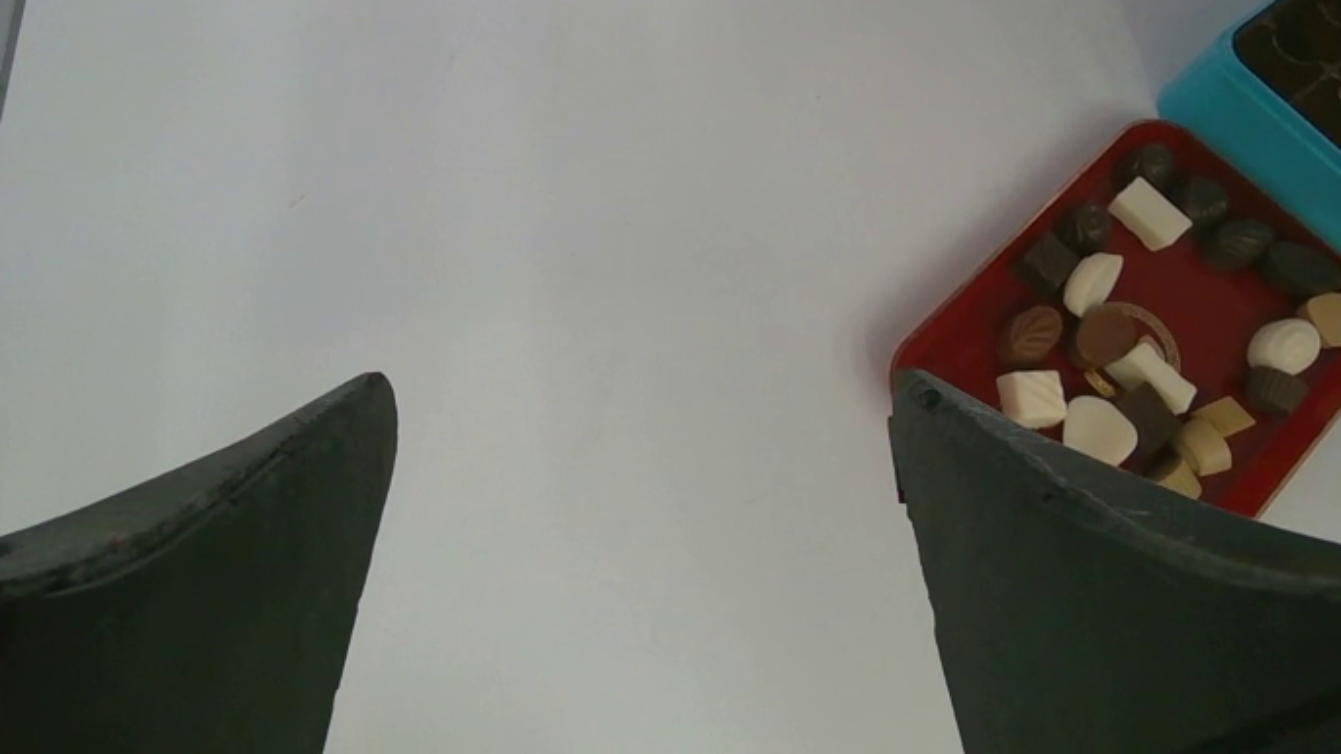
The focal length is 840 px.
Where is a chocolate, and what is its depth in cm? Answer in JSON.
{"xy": [1028, 337], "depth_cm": 41.0}
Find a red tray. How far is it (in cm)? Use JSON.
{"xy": [1214, 308], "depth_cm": 43.7}
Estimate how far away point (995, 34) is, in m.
0.49
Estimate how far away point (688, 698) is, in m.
0.36
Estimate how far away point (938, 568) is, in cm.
12.4
